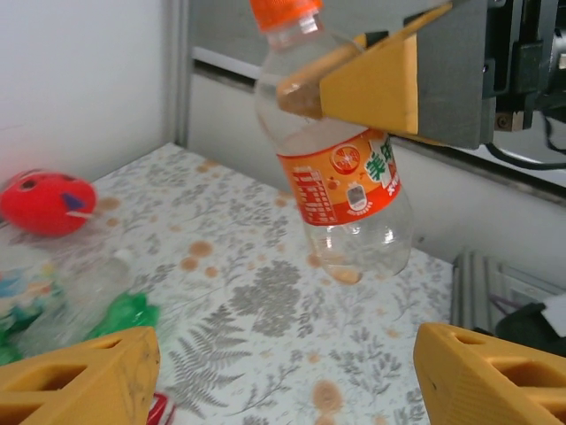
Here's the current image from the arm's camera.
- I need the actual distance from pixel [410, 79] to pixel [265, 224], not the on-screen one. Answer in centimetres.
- about 56.5 centimetres
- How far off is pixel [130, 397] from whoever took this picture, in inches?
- about 3.0 inches
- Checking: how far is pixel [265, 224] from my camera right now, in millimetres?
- about 684 millimetres
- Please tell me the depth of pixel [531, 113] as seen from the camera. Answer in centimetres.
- about 15.8 centimetres
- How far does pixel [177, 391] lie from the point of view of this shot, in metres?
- about 0.407 metres
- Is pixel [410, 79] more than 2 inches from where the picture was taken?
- yes
